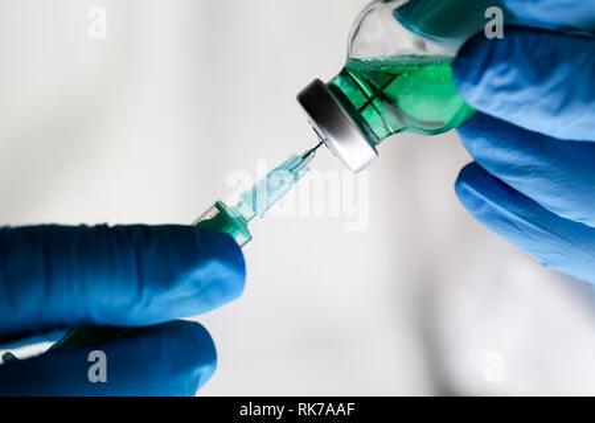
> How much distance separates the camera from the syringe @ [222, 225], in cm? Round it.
17
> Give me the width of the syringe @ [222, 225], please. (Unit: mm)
10
